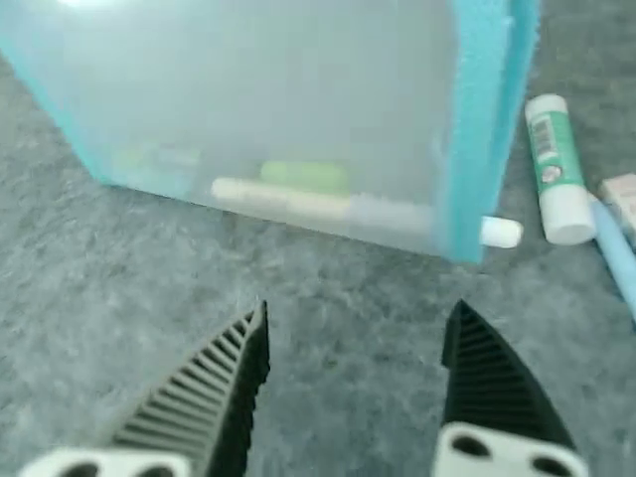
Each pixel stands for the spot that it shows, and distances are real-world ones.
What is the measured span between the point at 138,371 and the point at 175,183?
8.5 cm

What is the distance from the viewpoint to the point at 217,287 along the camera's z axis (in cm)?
19.9

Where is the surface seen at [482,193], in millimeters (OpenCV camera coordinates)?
(54, -16, 146)

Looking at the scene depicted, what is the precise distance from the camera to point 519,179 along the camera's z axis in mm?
200

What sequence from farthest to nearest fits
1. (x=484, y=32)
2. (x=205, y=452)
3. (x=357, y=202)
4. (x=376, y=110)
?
(x=357, y=202)
(x=376, y=110)
(x=484, y=32)
(x=205, y=452)

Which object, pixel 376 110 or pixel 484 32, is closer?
pixel 484 32

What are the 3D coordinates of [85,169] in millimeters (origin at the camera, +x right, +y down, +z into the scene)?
(-124, -39, 243)

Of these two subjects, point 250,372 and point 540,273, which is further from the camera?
point 540,273

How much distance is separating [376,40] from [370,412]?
127mm

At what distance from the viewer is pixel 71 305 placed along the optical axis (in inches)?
8.10

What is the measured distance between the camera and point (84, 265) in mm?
214

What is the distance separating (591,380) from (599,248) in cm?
5.3

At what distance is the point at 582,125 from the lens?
207 mm

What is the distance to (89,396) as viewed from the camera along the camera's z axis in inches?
7.32

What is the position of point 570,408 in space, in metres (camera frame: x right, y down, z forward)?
(0.089, 0.059, 0.158)

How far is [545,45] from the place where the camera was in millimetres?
231

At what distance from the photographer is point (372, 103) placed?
0.134 m

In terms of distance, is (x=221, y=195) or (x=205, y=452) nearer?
(x=205, y=452)

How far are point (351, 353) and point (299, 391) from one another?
0.082ft

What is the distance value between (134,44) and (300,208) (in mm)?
87

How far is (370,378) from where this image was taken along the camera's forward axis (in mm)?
173

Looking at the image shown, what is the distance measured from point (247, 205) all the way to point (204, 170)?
25 millimetres

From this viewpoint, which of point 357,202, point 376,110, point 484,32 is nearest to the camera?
point 484,32
